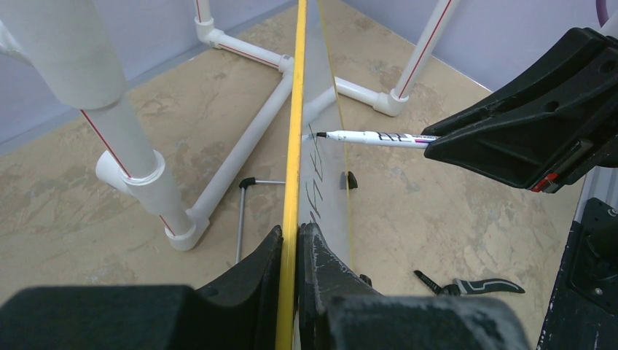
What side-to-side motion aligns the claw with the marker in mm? It comes to 50 mm to the right.
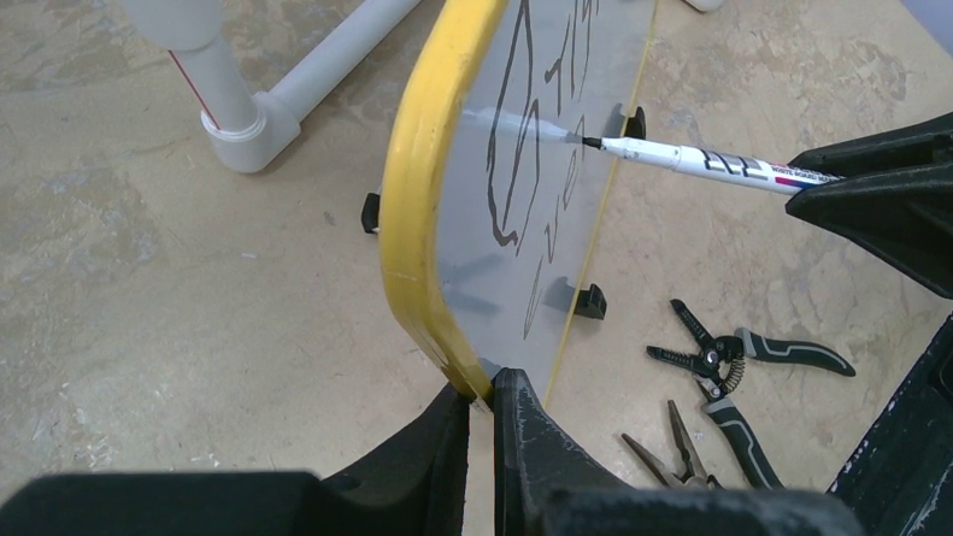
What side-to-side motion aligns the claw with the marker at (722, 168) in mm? It comes to 82 mm to the right.
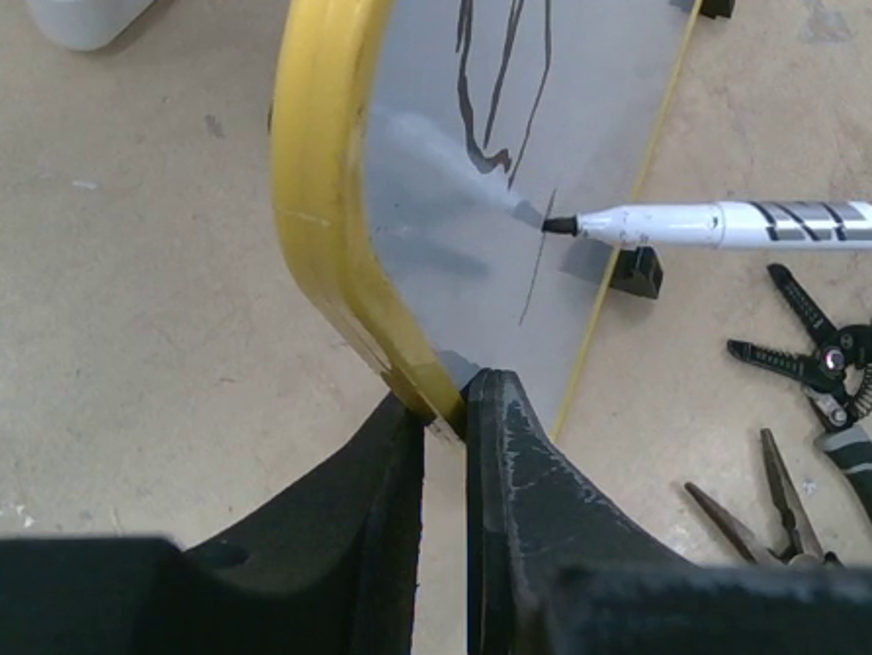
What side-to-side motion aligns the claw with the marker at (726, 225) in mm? It comes to 52 mm to the right.
